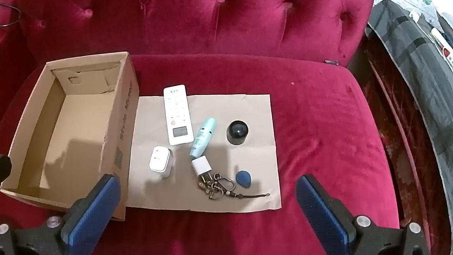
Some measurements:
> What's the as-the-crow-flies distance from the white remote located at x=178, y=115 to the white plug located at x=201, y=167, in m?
0.118 m
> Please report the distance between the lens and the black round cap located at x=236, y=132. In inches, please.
15.3 in
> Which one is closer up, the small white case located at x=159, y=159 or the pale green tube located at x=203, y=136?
the small white case
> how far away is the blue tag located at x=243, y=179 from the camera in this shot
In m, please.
0.378 m
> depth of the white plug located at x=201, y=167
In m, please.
0.368 m
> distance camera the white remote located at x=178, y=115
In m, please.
0.428 m
